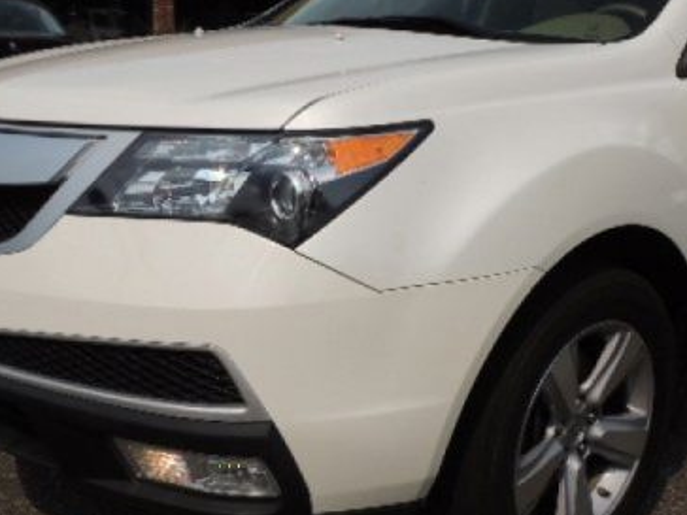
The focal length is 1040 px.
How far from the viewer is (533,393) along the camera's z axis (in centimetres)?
208

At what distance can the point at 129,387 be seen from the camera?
191 centimetres

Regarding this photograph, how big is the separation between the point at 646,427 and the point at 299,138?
1182mm

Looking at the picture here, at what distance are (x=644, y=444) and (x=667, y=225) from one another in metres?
0.54

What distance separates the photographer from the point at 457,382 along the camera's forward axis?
1.93m

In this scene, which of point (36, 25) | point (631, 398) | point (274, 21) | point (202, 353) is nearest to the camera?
point (202, 353)

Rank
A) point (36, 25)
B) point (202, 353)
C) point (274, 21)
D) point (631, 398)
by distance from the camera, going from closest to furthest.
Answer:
point (202, 353) < point (631, 398) < point (274, 21) < point (36, 25)

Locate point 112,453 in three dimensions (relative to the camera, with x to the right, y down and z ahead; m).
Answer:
(-0.42, 0.36, 1.95)

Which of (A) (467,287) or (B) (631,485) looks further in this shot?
(B) (631,485)

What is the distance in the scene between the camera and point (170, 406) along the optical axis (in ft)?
6.14

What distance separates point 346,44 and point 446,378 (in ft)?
3.13

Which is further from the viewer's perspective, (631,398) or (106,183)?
(631,398)

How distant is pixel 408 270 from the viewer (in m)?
1.84

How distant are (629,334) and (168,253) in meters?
1.09

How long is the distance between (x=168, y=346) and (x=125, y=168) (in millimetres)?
343

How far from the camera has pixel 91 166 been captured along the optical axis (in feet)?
6.45

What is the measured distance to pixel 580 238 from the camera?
2.09 meters

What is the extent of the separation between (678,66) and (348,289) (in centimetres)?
118

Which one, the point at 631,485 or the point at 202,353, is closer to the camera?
the point at 202,353

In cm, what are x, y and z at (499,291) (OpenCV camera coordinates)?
(29, 6, 194)

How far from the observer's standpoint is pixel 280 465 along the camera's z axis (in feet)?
6.07

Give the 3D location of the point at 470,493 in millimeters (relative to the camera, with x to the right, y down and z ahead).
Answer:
(252, 466, 2032)

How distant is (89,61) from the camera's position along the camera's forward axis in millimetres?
2395
